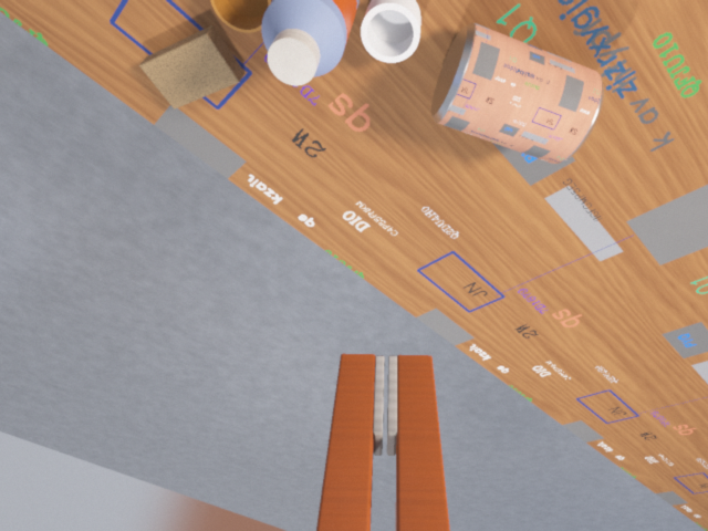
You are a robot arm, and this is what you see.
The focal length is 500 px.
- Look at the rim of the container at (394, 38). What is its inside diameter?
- Approx. 0.034 m.
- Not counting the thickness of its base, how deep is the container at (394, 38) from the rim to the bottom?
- Approx. 0.021 m.
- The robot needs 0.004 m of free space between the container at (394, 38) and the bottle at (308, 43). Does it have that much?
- Yes.
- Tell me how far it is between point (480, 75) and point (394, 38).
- Approx. 0.089 m.
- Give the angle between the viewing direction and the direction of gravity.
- Approx. 49 deg.
